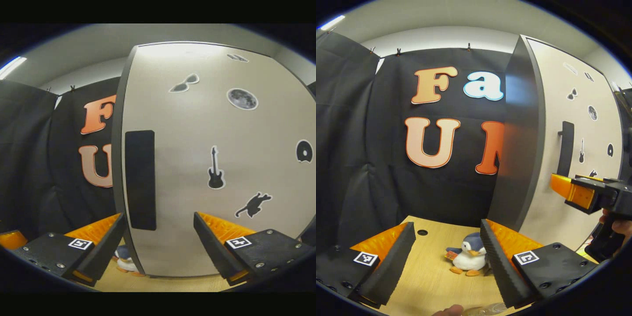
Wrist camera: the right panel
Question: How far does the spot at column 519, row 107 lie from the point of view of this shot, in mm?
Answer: Looks like 431 mm.

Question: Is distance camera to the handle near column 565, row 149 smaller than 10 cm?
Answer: no

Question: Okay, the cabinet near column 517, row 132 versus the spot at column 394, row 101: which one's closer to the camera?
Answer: That would be the cabinet near column 517, row 132.

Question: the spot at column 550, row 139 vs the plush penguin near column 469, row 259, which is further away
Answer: The plush penguin near column 469, row 259, I'd say.

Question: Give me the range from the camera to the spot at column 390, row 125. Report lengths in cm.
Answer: Looks like 78.5 cm.

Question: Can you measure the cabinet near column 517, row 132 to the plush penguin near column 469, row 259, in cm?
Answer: About 53.9 cm.

